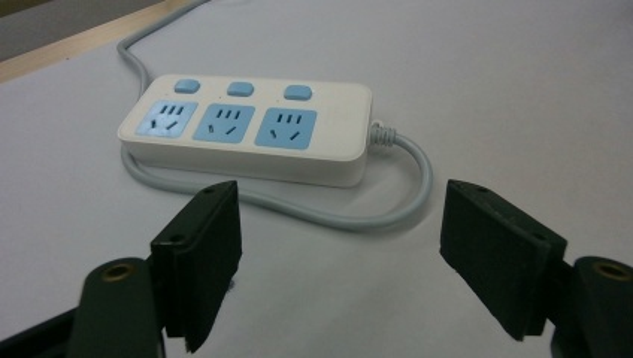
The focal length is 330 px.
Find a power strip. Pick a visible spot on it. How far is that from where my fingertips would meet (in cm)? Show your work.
Where the fingertips would meet: pixel (344, 200), depth ≈ 11.4 cm
Power strip: pixel (279, 130), depth ≈ 20.5 cm
Ahead = object depth - fingertip depth = 20.5 - 11.4 = 9.1 cm
Right of the fingertips ≈ -3.3 cm
Down from the fingertips ≈ -3.8 cm
Total distance = √(ahead² + right² + down²) = √(9.1² + (-3.3)² + (-3.8)²) = 10.4 cm
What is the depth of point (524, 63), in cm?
27.7
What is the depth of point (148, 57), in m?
0.32
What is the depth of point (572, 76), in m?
0.26
